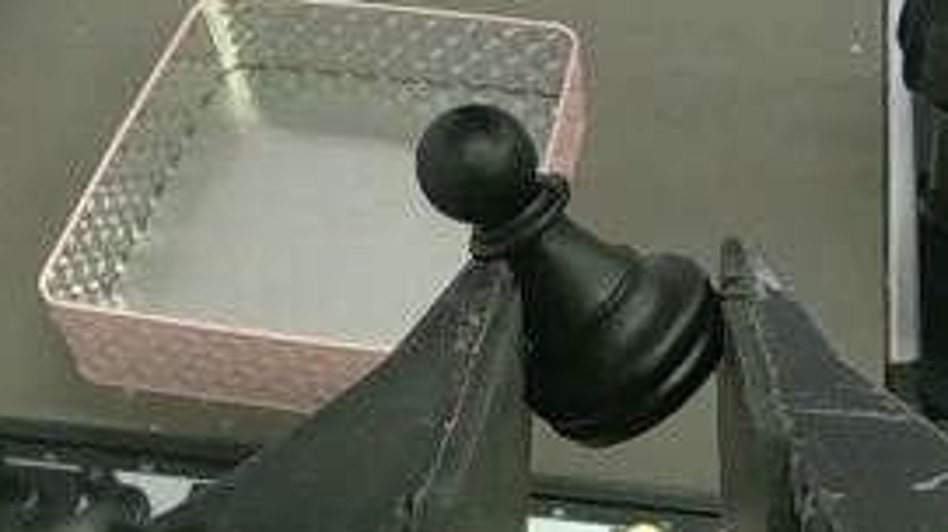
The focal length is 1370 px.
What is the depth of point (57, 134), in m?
0.611
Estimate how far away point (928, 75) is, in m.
0.464
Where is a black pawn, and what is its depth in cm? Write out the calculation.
Position in the image: (624, 330)
Edge pixels: (420, 181), (687, 397)
Apparent size = √((687 − 420)² + (397 − 181)²) = 343 px
Actual size ≈ 3.1 cm
Distance = focal length × actual size ÷ apparent size = 1370 × 3.1 ÷ 343 = 12.4 cm
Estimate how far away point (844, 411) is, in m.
0.097
